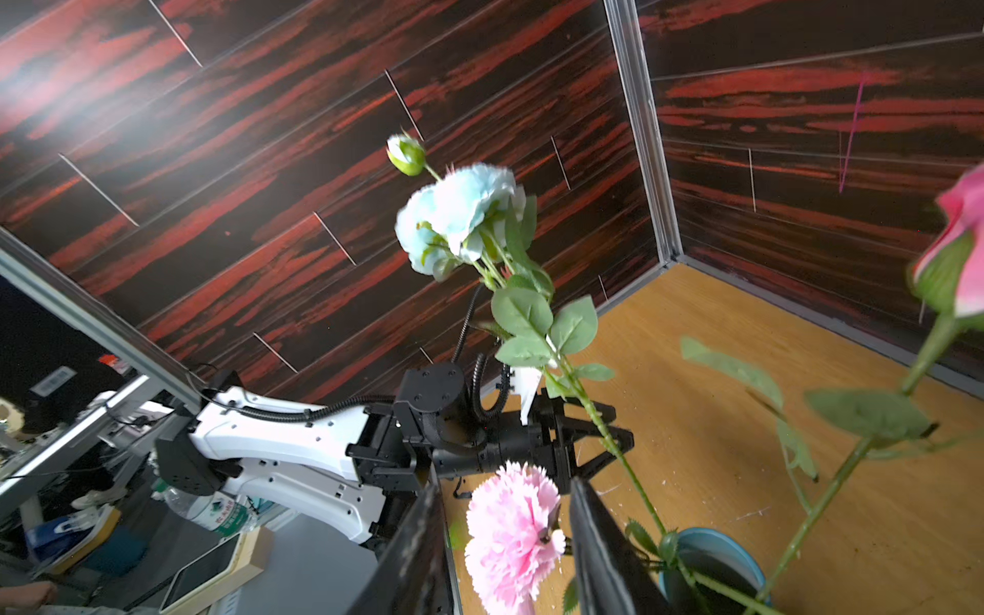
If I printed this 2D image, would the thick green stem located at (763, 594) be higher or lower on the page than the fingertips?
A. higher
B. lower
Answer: B
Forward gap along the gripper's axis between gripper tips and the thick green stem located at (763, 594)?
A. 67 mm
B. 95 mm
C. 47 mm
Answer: A
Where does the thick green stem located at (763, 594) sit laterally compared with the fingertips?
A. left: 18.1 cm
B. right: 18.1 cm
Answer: B
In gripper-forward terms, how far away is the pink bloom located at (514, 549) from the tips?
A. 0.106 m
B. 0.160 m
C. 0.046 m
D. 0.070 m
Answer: C
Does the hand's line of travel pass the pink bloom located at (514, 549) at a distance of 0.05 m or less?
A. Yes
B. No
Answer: B
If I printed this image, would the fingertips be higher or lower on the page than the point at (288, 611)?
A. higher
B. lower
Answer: A
